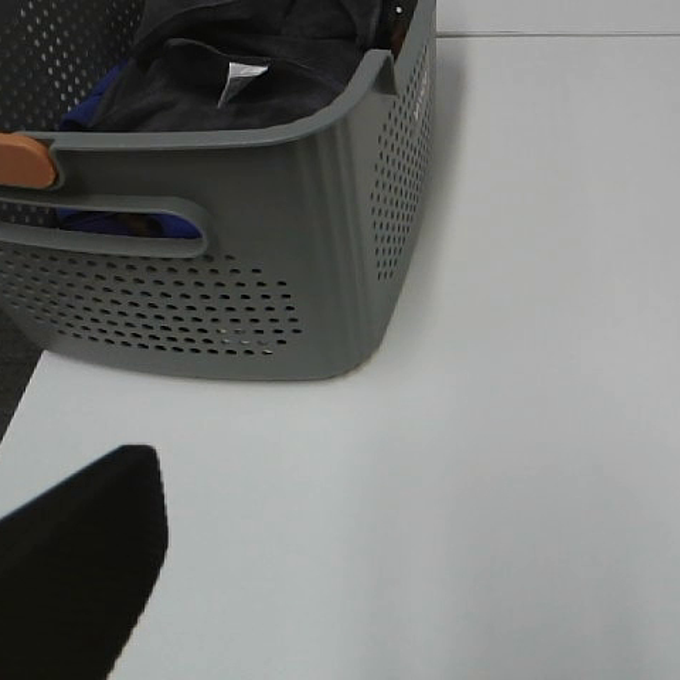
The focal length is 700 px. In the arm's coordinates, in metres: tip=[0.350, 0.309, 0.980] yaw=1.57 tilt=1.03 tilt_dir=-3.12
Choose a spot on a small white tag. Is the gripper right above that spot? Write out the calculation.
Small white tag: at (240, 78)
Going straight down, the gripper lands: below the image
Error right in the image ≈ -0.129 m
Error up in the image ≈ 0.344 m
Image right, in the arm's axes = (cos(yaw), sin(yaw)) = (cos(1.57), sin(1.57)) = (0.001, 1.000)
Image up, in the arm's axes = (-sin(yaw), cos(yaw)) = (-1.000, 0.001)
Move = error right × image right + error up × image up = -0.129 × (0.001, 1.000) + 0.344 × (-1.000, 0.001) = (-0.344, -0.129) m
Goal = tip + move = (0.350, 0.309) + (-0.344, -0.129) = (0.006, 0.180) m
Length of the move = √((-0.344)² + (-0.129)²) = 0.367 m
Lined up (within 0.02 m)? 0.367 ≥ 0.02, so no
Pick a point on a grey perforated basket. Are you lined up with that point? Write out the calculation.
Grey perforated basket: at (275, 255)
Going straight down, the gripper lands: below the image
Error right in the image ≈ -0.080 m
Error up in the image ≈ 0.177 m
Image right, in the arm's axes = (cos(yaw), sin(yaw)) = (cos(1.57), sin(1.57)) = (0.001, 1.000)
Image up, in the arm's axes = (-sin(yaw), cos(yaw)) = (-1.000, 0.001)
Move = error right × image right + error up × image up = -0.080 × (0.001, 1.000) + 0.177 × (-1.000, 0.001) = (-0.177, -0.080) m
Goal = tip + move = (0.350, 0.309) + (-0.177, -0.080) = (0.173, 0.229) m
Length of the move = √((-0.177)² + (-0.080)²) = 0.194 m
Lined up (within 0.02 m)? 0.194 ≥ 0.02, so no
